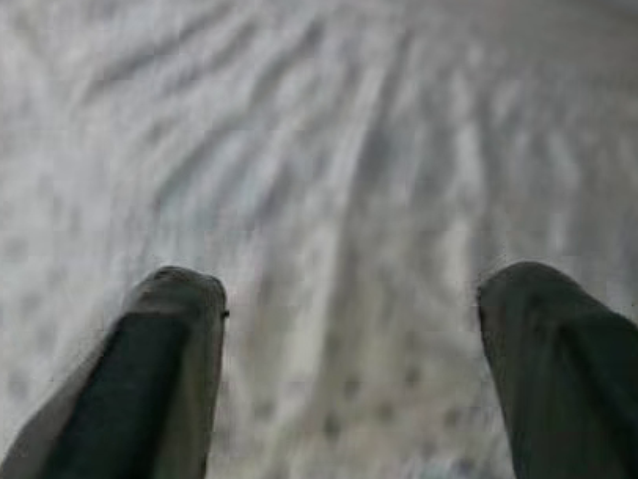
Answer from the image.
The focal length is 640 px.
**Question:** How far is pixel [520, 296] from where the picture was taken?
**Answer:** 9.1 cm.

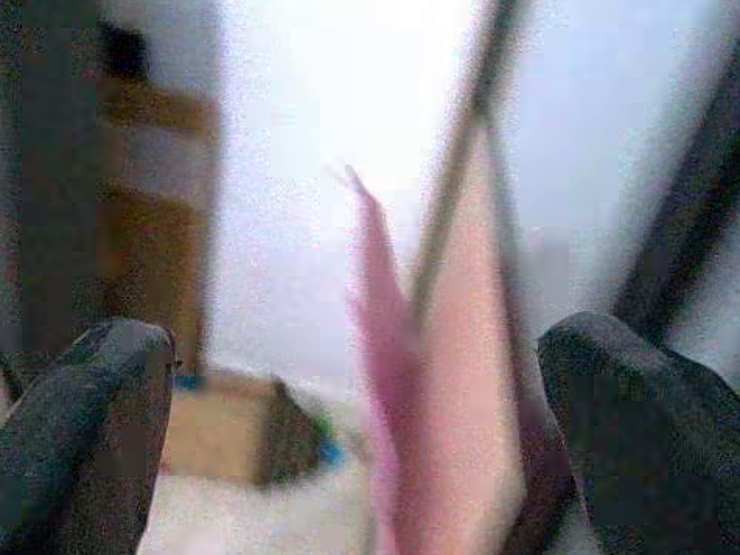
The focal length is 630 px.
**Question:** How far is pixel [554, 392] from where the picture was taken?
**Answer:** 10.4 cm.

